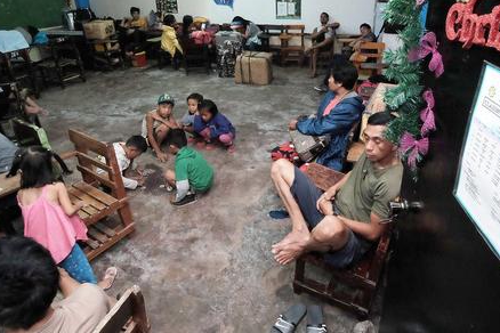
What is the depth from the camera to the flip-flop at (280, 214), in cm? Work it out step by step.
Opposite edges: (268, 214), (288, 213)
Actual size across the line of sight: about 20.1 cm
Apparent size = sqrt((288 - 268)^2 + (214 - 213)^2) = 20 px
Focal length: about 330 px
Depth = focal length * actual size / apparent size = 330 * 20.1 / 20 = 331.7 cm
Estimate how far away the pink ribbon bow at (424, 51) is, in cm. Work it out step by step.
Opposite edges: (409, 51), (443, 72)
Actual size across the line of sight: about 14.9 cm
Apparent size = sqrt((443 - 409)^2 + (72 - 51)^2) = 40 px
Depth = focal length * actual size / apparent size = 330 * 14.9 / 40 = 122.9 cm
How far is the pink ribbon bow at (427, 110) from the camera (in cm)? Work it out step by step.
Opposite edges: (426, 89), (427, 136)
Actual size across the line of sight: about 18.0 cm
Apparent size = sqrt((427 - 426)^2 + (136 - 89)^2) = 47 px
Depth = focal length * actual size / apparent size = 330 * 18.0 / 47 = 126.4 cm
